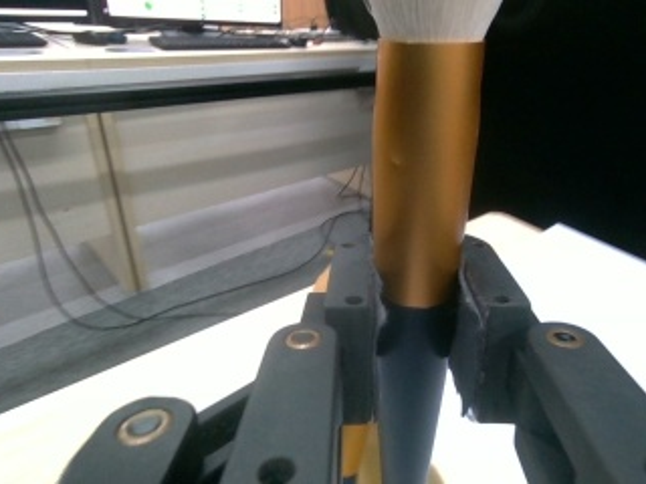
1. Drag the makeup brush near (431, 29) horizontally toward the nearest side edge of the frame. Which of its sides is at the back, left or right?
left
2. Is the pixel column number of the gold ferrule near (428, 73) lower than that of the image's centre column?
no
